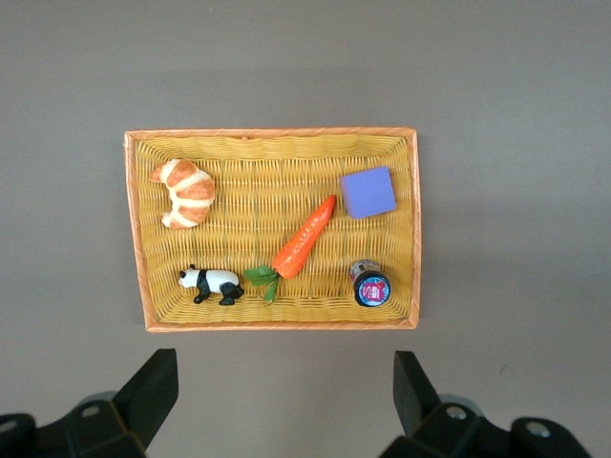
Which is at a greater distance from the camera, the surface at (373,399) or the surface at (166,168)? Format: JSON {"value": "surface at (373,399)"}
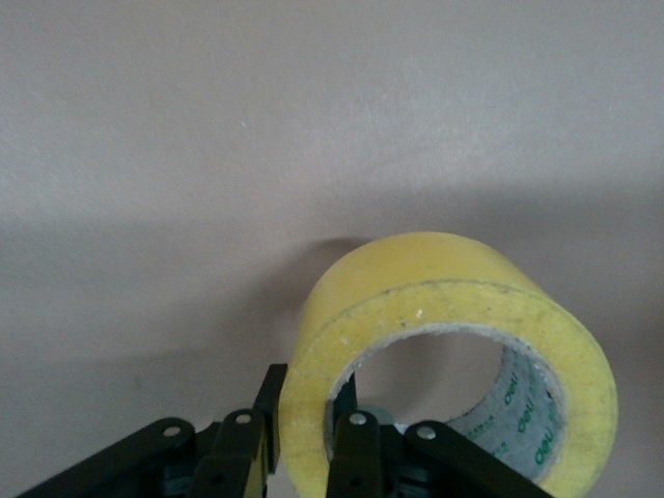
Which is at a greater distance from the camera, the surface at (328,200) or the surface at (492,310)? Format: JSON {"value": "surface at (328,200)"}
